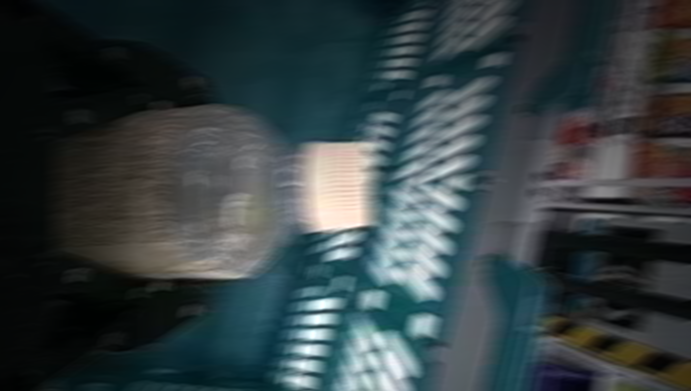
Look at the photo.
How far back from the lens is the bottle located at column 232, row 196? approximately 4.8 inches
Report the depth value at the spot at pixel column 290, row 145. approximately 14.0 inches
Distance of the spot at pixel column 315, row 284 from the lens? approximately 12.9 inches
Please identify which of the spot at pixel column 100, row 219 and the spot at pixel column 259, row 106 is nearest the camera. the spot at pixel column 100, row 219
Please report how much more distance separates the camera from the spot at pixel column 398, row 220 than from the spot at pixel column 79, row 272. approximately 5.5 inches
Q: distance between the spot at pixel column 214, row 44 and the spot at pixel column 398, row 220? approximately 9.1 inches
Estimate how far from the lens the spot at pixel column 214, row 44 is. approximately 12.6 inches
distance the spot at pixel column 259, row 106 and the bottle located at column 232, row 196 approximately 9.3 inches
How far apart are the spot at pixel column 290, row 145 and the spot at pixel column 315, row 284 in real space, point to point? approximately 5.4 inches
